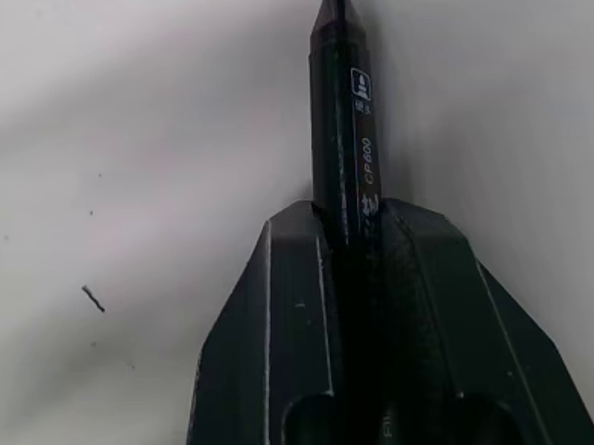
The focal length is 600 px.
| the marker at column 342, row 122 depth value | 9 cm. |
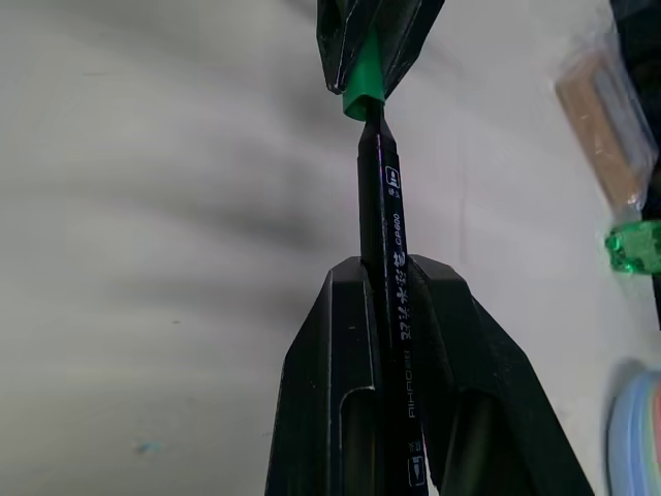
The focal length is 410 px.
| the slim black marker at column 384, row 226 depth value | 9 cm. |
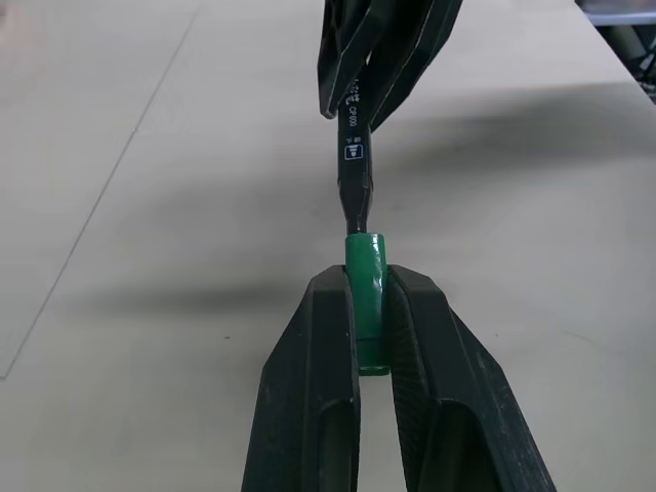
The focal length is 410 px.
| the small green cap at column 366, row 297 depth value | 9 cm. |
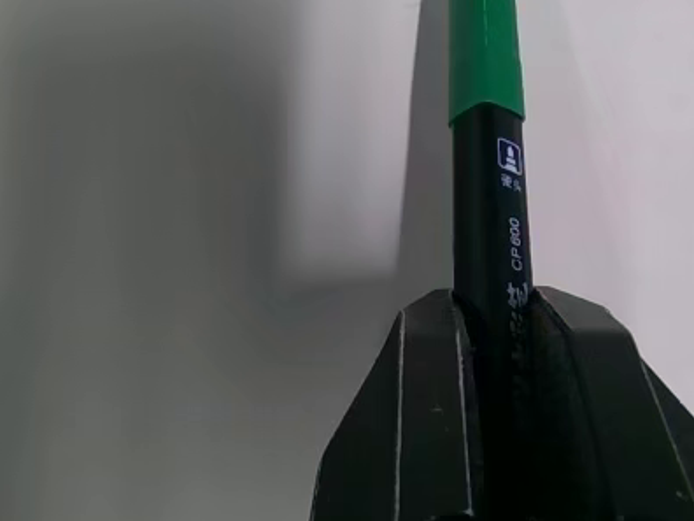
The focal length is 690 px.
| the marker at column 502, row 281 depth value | 9 cm. |
